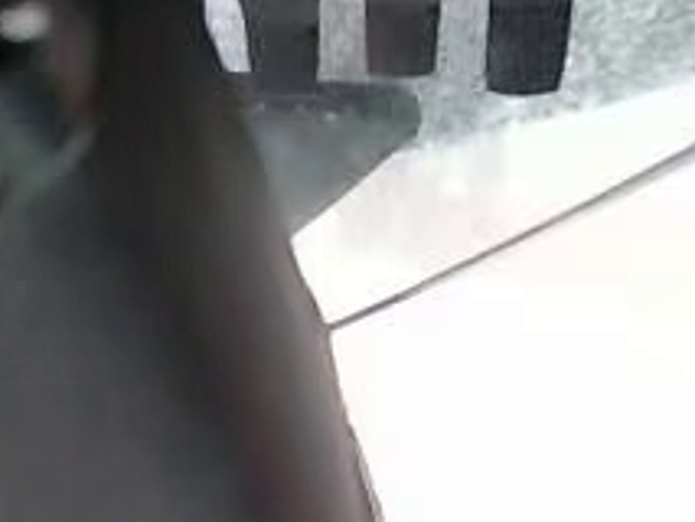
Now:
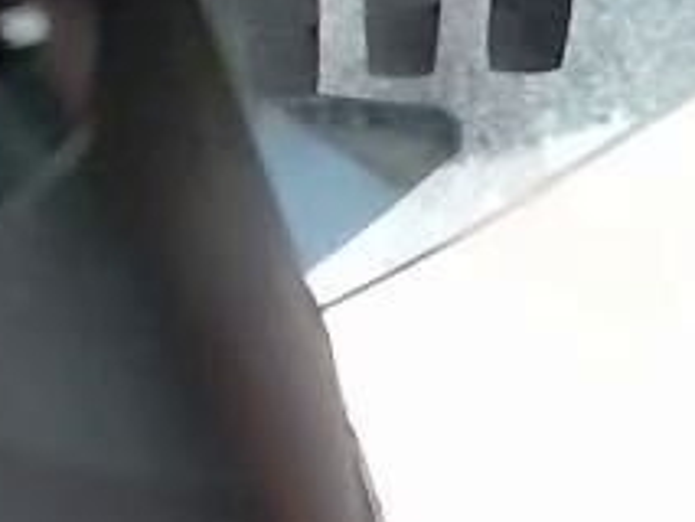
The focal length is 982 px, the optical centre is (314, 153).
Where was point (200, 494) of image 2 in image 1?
on the gripper
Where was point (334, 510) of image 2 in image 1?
on the gripper
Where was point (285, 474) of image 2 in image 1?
on the gripper
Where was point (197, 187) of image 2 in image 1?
on the gripper
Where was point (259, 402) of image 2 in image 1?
on the gripper
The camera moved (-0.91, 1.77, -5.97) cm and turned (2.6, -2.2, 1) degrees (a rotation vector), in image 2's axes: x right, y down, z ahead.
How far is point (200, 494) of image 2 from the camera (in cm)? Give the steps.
In image 1: it moves with the camera, so can't triangulate
Depth by eye: about 6.2 cm
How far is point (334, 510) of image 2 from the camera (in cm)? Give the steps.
In image 1: it moves with the camera, so can't triangulate
Depth by eye: about 7.0 cm
